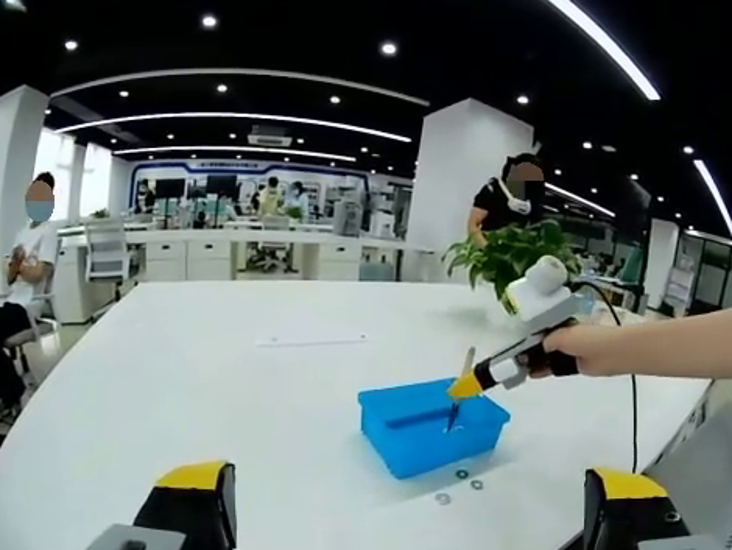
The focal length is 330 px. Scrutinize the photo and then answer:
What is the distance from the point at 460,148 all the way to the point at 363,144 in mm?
2865

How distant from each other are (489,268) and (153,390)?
33.22 inches

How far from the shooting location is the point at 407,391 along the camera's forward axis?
0.42 metres

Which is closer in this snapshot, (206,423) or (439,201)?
(206,423)

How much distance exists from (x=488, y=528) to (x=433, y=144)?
13.018 ft

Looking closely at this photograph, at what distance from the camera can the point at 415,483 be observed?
30.5cm

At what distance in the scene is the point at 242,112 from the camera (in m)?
4.32

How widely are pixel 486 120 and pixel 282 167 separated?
3916 mm

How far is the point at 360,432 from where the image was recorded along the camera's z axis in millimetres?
396

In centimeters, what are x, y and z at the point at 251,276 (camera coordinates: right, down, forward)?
(-170.7, -0.5, 468.8)

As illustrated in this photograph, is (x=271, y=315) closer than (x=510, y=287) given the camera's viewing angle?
No

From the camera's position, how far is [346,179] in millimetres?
5916

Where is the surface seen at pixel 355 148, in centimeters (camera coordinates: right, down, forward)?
(-23.8, -232.3, 574.9)

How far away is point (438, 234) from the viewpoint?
3498mm

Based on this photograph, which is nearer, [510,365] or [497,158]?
[510,365]

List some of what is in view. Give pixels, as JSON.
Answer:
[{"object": "container", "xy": [419, 438]}]

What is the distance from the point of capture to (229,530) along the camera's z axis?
0.228 ft

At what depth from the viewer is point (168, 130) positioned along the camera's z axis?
4832mm
